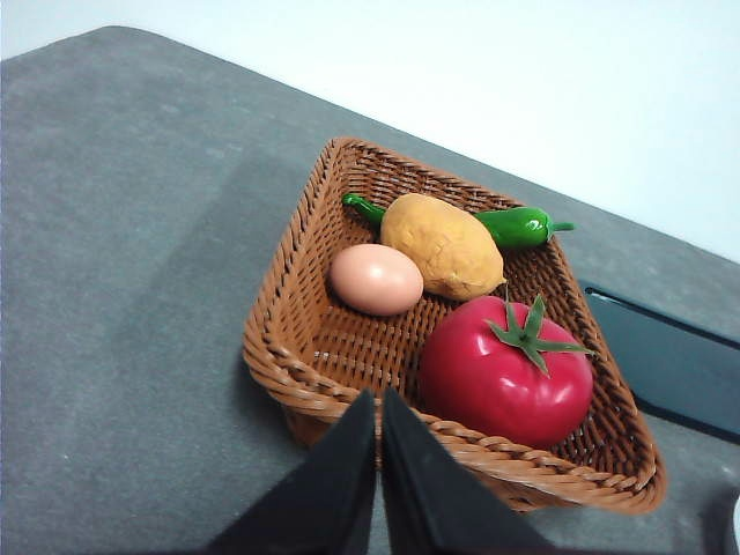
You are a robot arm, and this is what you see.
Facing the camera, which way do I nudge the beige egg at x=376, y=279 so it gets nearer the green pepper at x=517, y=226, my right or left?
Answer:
Left.
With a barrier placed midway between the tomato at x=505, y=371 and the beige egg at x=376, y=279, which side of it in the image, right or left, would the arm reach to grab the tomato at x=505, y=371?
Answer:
Right.
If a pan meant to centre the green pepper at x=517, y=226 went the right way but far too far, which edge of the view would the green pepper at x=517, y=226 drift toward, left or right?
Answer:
Left.
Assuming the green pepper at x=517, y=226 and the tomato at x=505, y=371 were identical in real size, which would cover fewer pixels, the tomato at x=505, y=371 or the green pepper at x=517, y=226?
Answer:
The green pepper.
